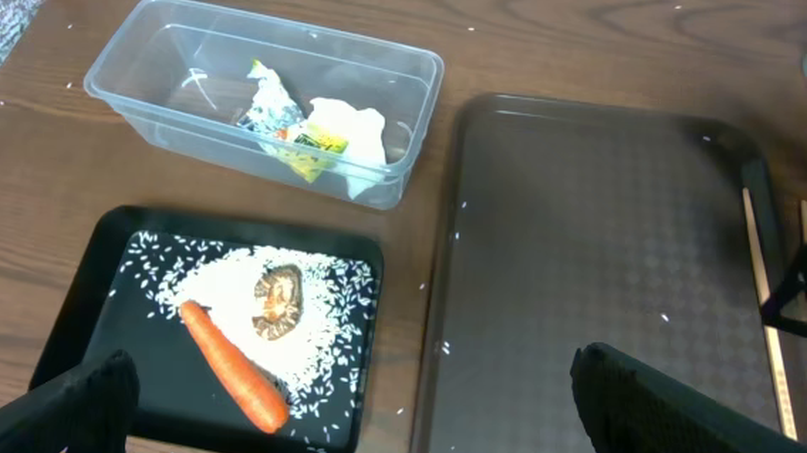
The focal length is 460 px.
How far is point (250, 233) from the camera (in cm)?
44.1
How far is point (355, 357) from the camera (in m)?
0.395
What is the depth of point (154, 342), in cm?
41.1
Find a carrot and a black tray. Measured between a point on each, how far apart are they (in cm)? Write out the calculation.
Carrot: at (249, 386), depth ≈ 36.7 cm
Black tray: at (189, 415), depth ≈ 38.3 cm
Offset across the image ≈ 6.2 cm
Depth offset = 38.3 - 36.7 = 1.6 cm
Straight-line distance = sqrt(offset across the image^2 + depth offset^2) = sqrt(6.2^2 + 1.6^2) = 6.4 cm
